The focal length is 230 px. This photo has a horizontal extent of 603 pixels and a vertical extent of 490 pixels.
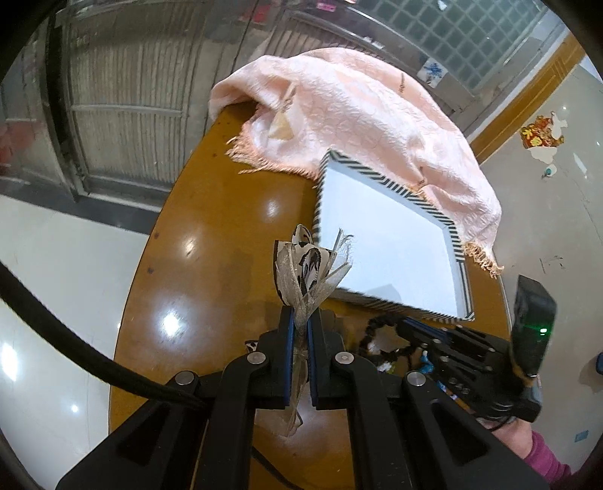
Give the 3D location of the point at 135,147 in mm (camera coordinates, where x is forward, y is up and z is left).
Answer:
(715, 445, 702)

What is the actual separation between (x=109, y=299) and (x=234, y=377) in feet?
3.653

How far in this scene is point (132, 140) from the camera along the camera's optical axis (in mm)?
681

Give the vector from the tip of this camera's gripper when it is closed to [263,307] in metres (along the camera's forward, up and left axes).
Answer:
(0.106, -0.022, 0.040)

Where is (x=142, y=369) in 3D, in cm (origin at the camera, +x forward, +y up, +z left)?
(15.8, -10.9, 14.9)

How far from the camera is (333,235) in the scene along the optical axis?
31.2cm

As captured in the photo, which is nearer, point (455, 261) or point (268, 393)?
point (268, 393)

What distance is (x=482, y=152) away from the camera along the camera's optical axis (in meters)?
0.619

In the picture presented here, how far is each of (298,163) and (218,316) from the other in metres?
0.258

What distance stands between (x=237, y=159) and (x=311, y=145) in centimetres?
14.3

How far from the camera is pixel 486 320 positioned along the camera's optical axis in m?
0.411

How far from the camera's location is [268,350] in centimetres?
8.6

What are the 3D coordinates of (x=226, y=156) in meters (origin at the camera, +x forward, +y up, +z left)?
(0.308, 0.143, 0.111)

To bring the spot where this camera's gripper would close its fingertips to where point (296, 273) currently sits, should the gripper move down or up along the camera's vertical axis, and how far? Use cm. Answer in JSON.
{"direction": "up", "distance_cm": 2.3}

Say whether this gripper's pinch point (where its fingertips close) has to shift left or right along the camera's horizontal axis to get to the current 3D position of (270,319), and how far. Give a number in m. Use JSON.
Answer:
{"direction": "left", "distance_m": 0.032}

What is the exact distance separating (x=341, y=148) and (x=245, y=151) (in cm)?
19.0

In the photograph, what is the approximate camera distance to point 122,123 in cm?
59.8

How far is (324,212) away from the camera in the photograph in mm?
325

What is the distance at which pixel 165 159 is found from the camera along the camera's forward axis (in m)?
0.799

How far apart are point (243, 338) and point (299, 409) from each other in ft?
0.313

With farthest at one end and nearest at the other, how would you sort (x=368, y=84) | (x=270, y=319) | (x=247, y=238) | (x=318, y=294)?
(x=368, y=84), (x=247, y=238), (x=270, y=319), (x=318, y=294)

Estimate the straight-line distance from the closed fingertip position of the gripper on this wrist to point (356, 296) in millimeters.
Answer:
135

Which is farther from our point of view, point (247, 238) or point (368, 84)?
point (368, 84)

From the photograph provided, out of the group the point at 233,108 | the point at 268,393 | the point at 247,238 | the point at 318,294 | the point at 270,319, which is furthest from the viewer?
the point at 233,108

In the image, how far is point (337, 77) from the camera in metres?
0.336

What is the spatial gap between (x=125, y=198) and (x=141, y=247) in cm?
32.4

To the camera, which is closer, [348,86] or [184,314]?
[184,314]
